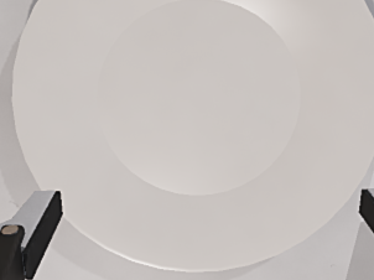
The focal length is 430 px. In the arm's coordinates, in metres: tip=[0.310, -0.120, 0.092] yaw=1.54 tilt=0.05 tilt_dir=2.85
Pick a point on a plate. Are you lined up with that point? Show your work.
Plate: pixel (199, 89)
Spot straight below the gripper: (193, 105)
Gap right in the picture ≈ 0.005 m
Gap up in the picture ≈ 0.010 m
Picture right, in the arm's axes = (cos(yaw), sin(yaw)) = (cos(1.54), sin(1.54)) = (0.031, 1.000)
Picture up, in the arm's axes = (-sin(yaw), cos(yaw)) = (-1.000, 0.031)
Move = gap right × picture right + gap up × picture up = 0.005 × (0.031, 1.000) + 0.010 × (-1.000, 0.031) = (-0.010, 0.005) m
Target = tip + move = (0.310, -0.120) + (-0.010, 0.005) = (0.300, -0.115) m
Length of the move = √((-0.010)² + 0.005²) = 0.011 m
Lined up (within 0.02 m)? 0.011 < 0.02, so yes
